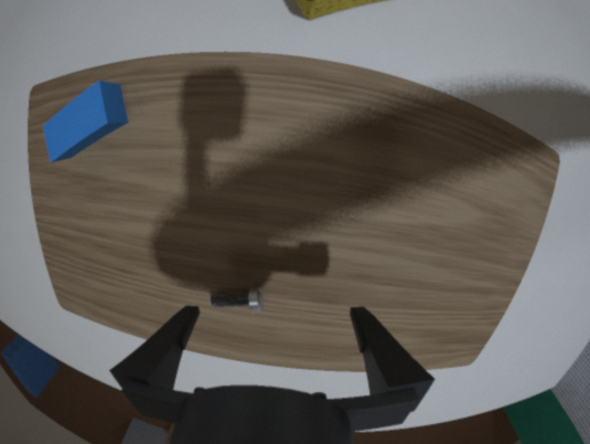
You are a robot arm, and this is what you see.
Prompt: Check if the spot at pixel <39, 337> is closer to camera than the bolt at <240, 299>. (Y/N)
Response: N

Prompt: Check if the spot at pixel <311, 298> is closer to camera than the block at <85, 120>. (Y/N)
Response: N

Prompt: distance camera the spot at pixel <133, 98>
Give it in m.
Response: about 0.140 meters

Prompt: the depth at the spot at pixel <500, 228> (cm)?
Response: about 16.6 centimeters

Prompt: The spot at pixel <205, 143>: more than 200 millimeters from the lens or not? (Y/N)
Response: N

